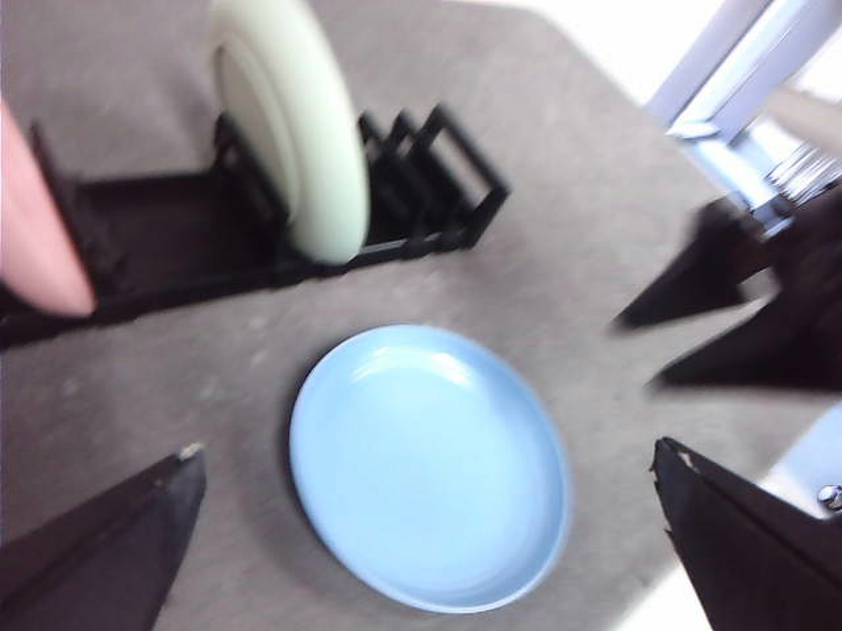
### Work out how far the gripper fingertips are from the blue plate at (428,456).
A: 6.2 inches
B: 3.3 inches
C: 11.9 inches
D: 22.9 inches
C: 11.9 inches

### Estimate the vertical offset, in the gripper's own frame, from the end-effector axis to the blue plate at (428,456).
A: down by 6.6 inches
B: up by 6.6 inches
A: down by 6.6 inches

